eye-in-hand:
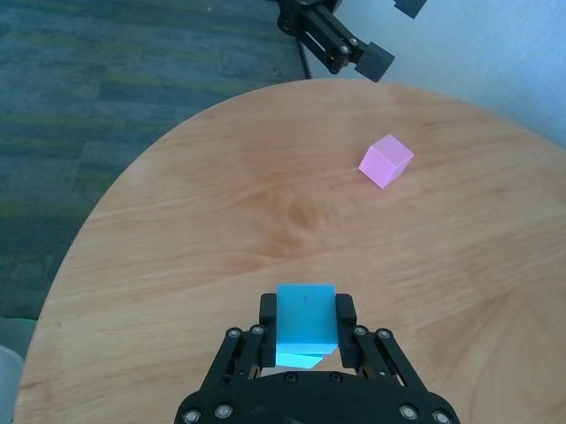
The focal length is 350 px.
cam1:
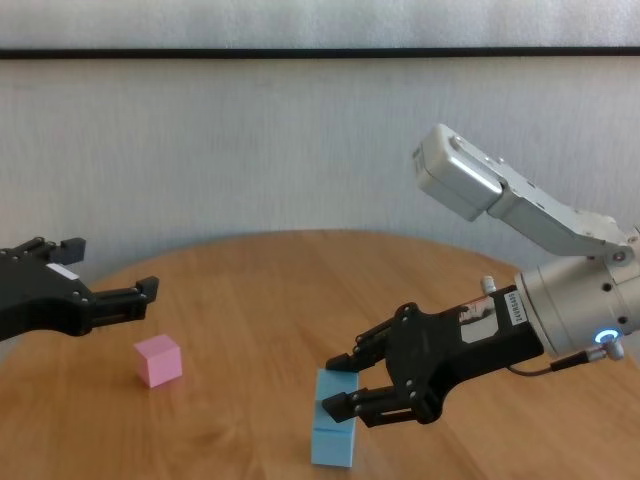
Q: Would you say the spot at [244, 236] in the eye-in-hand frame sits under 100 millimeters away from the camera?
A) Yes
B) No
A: B
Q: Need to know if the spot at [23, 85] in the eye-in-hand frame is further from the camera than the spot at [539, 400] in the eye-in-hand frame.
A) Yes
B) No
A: A
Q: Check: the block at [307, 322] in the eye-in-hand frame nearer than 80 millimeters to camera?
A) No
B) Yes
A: A
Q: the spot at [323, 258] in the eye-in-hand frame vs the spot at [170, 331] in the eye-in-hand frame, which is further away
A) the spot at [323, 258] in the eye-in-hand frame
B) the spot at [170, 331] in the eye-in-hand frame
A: A
